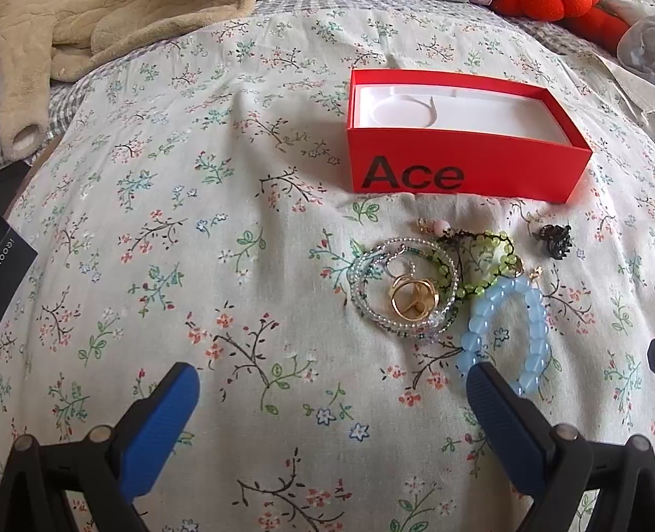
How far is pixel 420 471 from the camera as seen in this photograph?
0.413 feet

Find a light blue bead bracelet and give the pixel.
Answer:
(535,333)

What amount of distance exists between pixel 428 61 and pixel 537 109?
220mm

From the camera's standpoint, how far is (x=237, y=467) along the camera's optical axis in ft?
0.435

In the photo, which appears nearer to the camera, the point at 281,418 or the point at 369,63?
the point at 281,418

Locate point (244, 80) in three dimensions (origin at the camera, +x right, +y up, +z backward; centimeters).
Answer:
(-10.8, 24.3, -35.6)

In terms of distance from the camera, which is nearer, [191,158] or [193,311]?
[193,311]

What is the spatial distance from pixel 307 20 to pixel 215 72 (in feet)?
0.524

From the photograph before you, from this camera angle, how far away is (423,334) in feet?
0.559

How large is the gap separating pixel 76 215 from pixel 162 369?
0.205 m

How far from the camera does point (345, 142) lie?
25.6 cm

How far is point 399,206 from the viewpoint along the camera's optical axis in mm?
218

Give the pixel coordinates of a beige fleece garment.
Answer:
[86, 18]

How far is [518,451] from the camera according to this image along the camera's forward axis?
0.065 meters

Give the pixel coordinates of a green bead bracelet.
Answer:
[486,261]

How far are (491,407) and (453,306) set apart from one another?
97 mm

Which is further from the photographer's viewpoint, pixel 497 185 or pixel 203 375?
pixel 497 185

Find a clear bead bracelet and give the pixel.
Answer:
[380, 287]

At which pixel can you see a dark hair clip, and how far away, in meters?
(556,243), 0.173 meters

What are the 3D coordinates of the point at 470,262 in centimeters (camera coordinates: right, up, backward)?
(8.8, 0.3, -18.2)

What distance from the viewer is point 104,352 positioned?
0.548 feet

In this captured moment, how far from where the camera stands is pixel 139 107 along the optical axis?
0.360m
